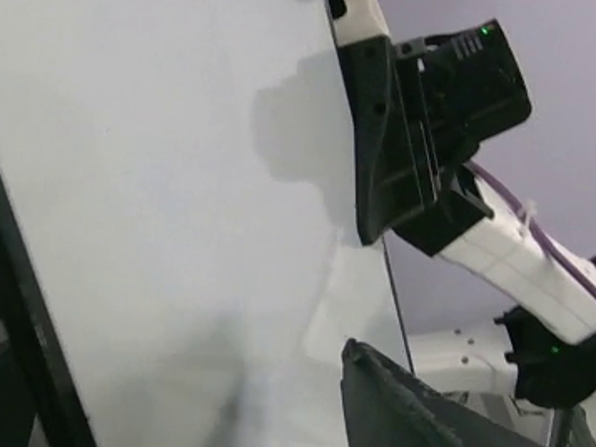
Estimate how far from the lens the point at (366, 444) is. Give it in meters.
Approx. 0.125 meters.
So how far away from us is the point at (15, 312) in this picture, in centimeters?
Approx. 9.1 centimeters.
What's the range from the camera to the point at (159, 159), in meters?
Approx. 0.143 meters.
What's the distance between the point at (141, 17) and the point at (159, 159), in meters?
Approx. 0.034 meters.
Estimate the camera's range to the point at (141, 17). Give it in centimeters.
Approx. 15.0 centimeters.
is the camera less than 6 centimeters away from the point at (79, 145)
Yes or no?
No.
